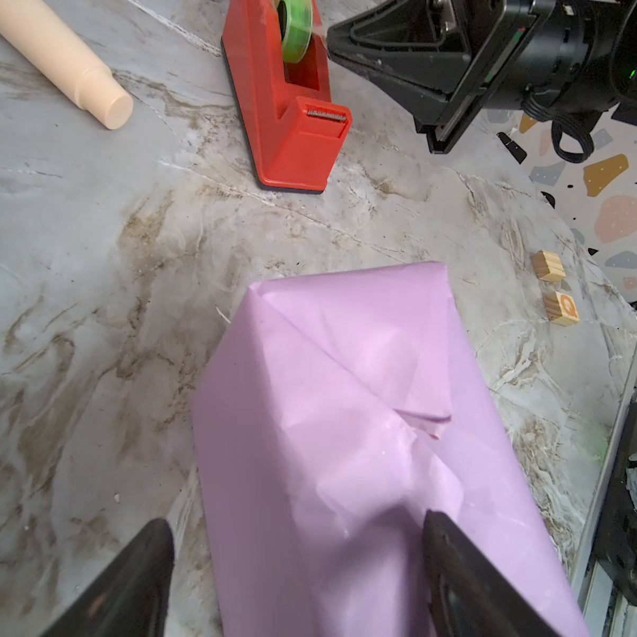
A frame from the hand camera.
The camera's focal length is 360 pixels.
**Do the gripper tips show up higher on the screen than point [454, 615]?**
yes

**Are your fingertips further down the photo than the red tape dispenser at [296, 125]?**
yes

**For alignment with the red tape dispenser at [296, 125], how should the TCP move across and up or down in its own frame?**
2 mm to the right / 100 mm up

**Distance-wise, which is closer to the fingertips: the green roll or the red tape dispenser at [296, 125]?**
the red tape dispenser

